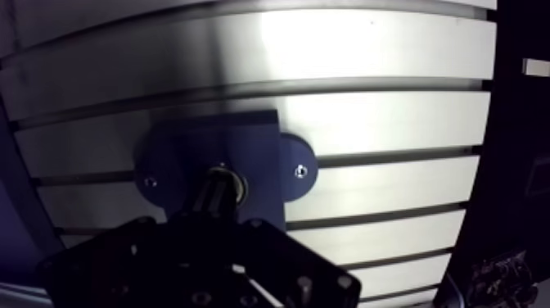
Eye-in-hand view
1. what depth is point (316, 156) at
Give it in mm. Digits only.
205
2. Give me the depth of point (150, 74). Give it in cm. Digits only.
17.1
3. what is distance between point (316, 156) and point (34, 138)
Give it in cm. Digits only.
20.8
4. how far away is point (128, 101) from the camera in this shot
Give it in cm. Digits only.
18.3
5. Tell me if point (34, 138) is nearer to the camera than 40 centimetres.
Yes
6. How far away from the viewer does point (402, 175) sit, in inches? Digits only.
8.2
